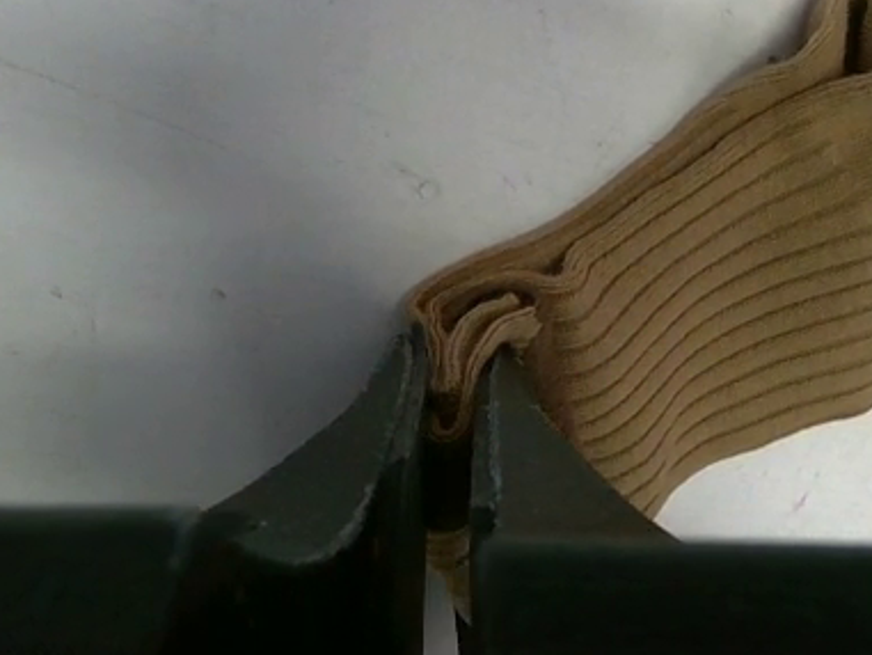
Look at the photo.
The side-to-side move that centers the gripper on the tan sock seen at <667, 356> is 1.5 in to the right.
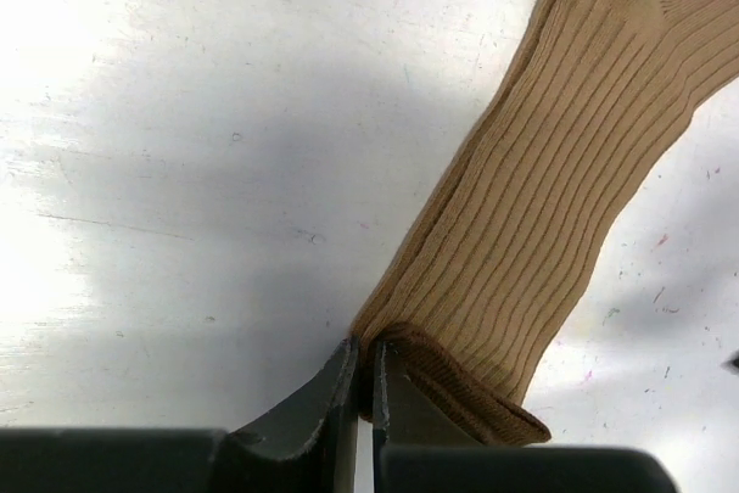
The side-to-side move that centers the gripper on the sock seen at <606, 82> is 3.2 in to the right.
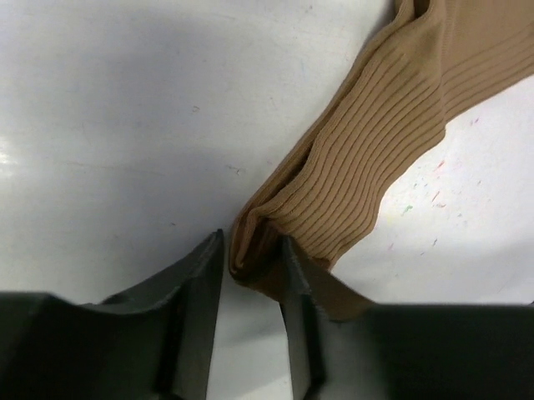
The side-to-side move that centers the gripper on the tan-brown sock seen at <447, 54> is 4.1 in to the right.
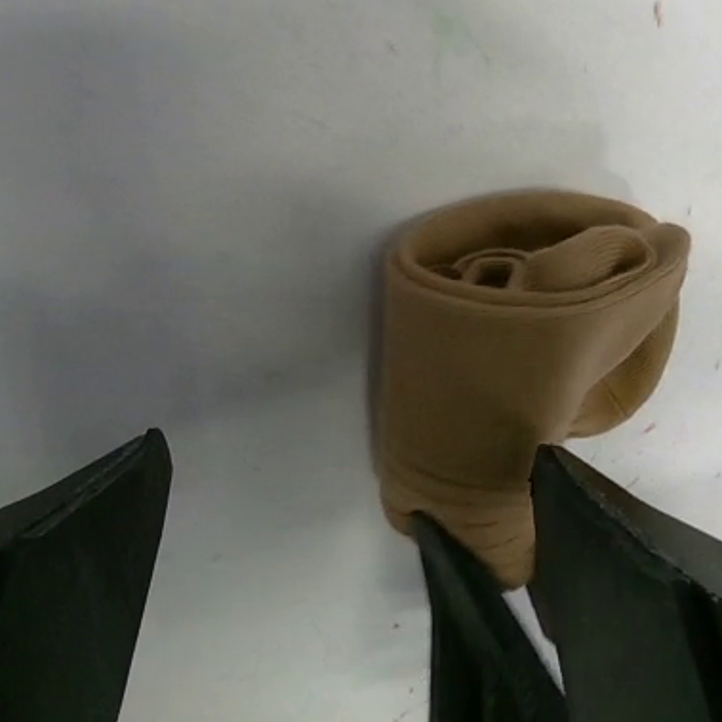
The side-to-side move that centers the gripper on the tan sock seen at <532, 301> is 1.4 in to the right.
